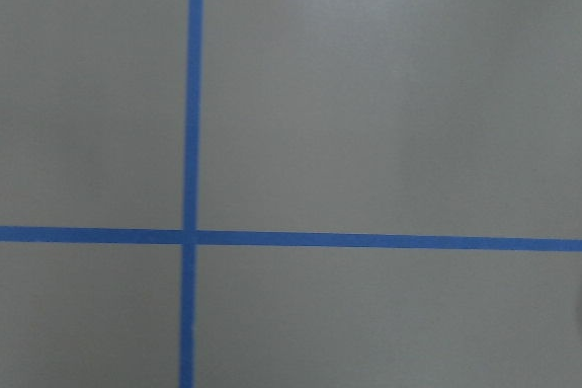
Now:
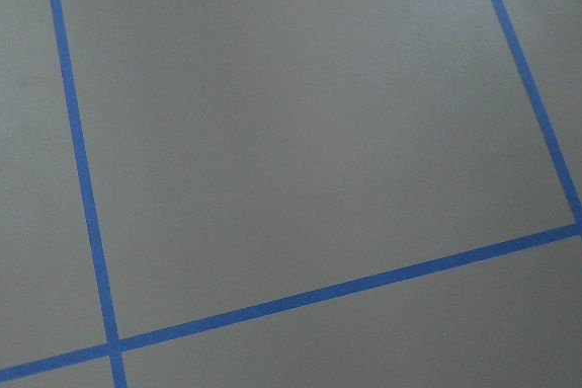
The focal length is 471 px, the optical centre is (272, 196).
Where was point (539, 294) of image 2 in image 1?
[105, 299]
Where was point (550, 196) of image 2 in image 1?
[164, 190]
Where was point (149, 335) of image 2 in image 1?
out of view
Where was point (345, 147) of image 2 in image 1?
out of view
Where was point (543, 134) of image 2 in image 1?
[186, 116]
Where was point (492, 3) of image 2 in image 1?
out of view
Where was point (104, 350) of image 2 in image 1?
out of view
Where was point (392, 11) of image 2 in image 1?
out of view
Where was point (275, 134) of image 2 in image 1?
out of view
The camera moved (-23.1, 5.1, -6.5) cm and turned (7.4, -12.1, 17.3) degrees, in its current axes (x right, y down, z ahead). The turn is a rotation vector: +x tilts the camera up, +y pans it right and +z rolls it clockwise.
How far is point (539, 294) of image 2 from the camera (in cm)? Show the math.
Match in image 1: (105, 299)
Lens distortion: small
Corrected for the turn = (105, 299) rotated by (-7.4, 12.1, -17.3) degrees = (251, 389)
Parallax in x = 251 − 539 = -288 px
Pixels from centre = 251 − 272 = -21 px
Depth = (focal length × move right − pixels from centre × move ahead) / parallax = (471 × (-23.1) − (-21) × (-6.5)) / (-288) = (-10880.1 − 136.5) / (-288) = -11016.6 / (-288) = 38.3 cm
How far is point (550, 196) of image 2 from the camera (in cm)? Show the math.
Match in image 1: (164, 190)
Lens distortion: small
Corrected for the turn = (164, 190) rotated by (-7.4, 12.1, -17.3) degrees = (276, 267)
Parallax in x = 276 − 550 = -274 px
Pixels from centre = 276 − 272 = 4 px
Depth = (focal length × move right − pixels from centre × move ahead) / parallax = (471 × (-23.1) − 4 × (-6.5)) / (-274) = (-10880.1 − (-26)) / (-274) = -10854.1 / (-274) = 39.6 cm
